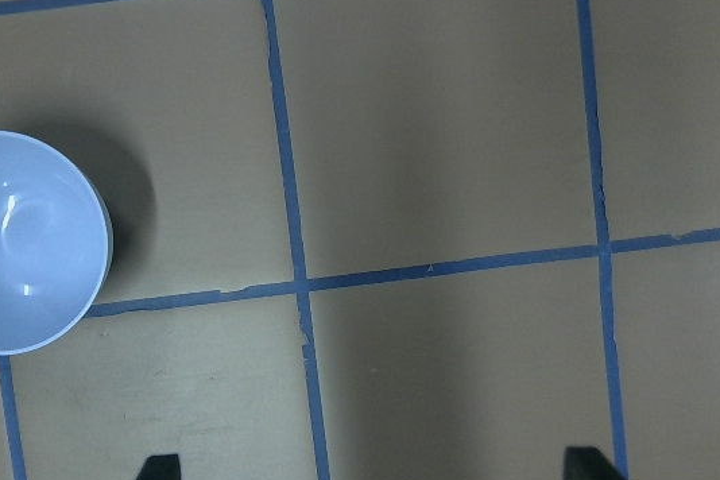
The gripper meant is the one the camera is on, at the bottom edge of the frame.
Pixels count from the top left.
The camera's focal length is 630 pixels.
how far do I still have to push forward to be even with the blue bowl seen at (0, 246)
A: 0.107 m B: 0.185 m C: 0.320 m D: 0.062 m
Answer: C
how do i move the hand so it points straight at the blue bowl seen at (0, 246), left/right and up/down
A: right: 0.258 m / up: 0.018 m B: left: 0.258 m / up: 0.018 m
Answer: B
